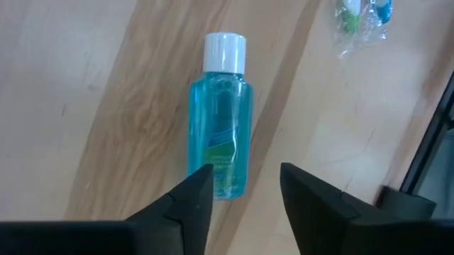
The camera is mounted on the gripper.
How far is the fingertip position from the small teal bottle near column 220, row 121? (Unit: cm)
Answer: Approx. 2.9cm.
